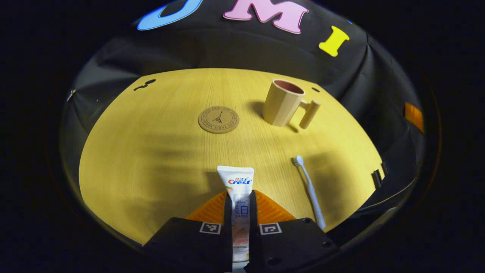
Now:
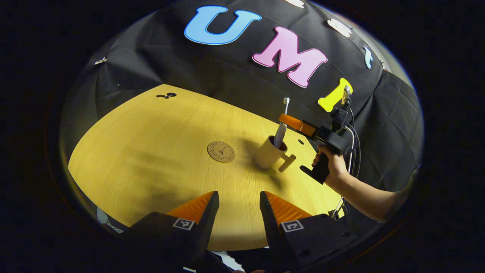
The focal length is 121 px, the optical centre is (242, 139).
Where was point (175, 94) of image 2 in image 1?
[154, 80]
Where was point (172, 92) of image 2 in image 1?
[151, 79]
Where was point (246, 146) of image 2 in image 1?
[251, 103]
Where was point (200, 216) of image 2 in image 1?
on the gripper
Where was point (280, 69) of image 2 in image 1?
[262, 20]
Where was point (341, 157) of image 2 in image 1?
moved
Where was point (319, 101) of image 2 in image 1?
[320, 46]
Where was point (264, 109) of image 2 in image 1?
[261, 63]
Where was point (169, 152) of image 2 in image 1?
[151, 140]
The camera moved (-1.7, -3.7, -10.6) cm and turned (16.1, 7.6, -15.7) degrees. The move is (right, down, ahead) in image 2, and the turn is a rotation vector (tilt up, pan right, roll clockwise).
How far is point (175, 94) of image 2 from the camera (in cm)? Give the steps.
Same point in image 1: (154, 80)
Lens distortion: too large to triangulate
Estimated depth ≈ 50.6 cm
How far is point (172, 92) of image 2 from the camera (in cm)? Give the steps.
Same point in image 1: (151, 79)
Lens distortion: too large to triangulate
Estimated depth ≈ 51.3 cm
